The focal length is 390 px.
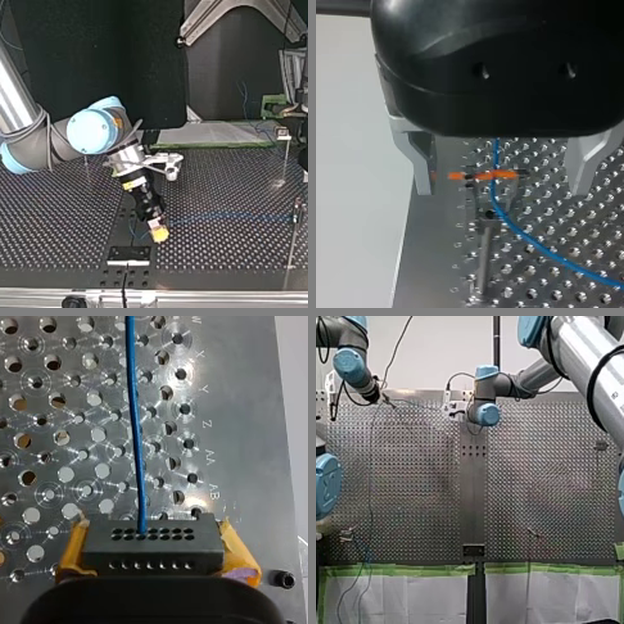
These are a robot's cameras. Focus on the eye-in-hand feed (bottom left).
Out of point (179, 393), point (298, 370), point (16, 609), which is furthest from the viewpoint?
point (298, 370)

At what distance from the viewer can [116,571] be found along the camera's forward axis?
3.93 inches

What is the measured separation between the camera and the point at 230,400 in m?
0.230

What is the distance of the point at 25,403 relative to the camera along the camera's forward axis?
205 millimetres

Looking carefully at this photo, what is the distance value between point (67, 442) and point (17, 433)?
0.086 ft

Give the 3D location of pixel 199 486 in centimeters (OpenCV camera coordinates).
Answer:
(2.6, 0.9, 22.4)

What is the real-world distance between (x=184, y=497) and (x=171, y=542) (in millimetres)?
120

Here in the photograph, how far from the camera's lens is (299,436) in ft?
0.862

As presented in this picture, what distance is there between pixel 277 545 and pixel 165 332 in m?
0.141

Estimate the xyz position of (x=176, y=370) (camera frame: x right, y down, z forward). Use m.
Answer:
(0.013, -0.057, 0.224)

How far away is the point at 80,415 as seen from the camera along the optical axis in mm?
213

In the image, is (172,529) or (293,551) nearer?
(172,529)

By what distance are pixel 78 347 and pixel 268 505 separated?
0.466ft

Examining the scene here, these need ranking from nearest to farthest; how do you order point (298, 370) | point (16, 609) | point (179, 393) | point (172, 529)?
1. point (172, 529)
2. point (16, 609)
3. point (179, 393)
4. point (298, 370)

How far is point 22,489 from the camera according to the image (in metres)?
0.203

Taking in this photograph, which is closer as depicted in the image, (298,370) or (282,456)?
(282,456)

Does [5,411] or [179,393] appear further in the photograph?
[179,393]

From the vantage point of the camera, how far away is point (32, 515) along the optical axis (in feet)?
0.667

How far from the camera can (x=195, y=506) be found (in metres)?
0.223

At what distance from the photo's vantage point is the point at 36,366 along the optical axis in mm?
207

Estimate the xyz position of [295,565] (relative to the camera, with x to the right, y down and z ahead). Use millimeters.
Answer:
(86, 58, 234)

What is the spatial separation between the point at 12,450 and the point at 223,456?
11.8 cm

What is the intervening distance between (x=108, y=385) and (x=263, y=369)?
0.094 m
